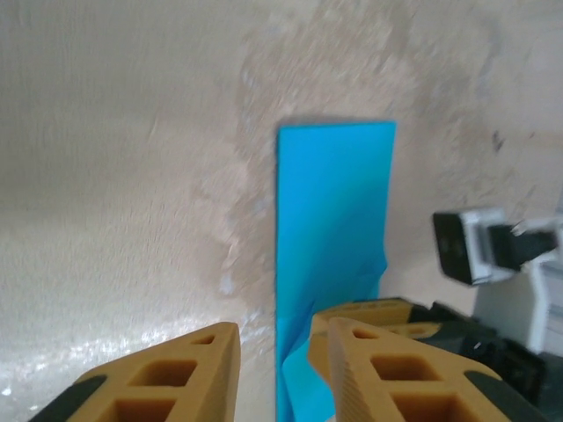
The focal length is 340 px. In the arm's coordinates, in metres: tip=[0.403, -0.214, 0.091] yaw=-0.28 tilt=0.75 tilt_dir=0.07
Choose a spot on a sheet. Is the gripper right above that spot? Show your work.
Sheet: pixel (334, 211)
Going straight down, the gripper lands at: (175, 264)
Error right in the image ~ 0.098 m
Error up in the image ~ 0.009 m
Image right, in the arm's axes = (cos(yaw), sin(yaw)) = (cos(-0.28), sin(-0.28)) = (0.961, -0.276)
Image up, in the arm's axes = (-sin(yaw), cos(yaw)) = (0.276, 0.961)
Move = error right * image right + error up * image up = 0.098 * (0.961, -0.276) + 0.009 * (0.276, 0.961) = (0.097, -0.018) m
New position = tip + move = (0.403, -0.214) + (0.097, -0.018) = (0.500, -0.232) m
Distance to move = sqrt(0.097**2 + (-0.018)**2) = 0.099 m
Lined up (within 0.02 m)? 0.099 >= 0.02, so no
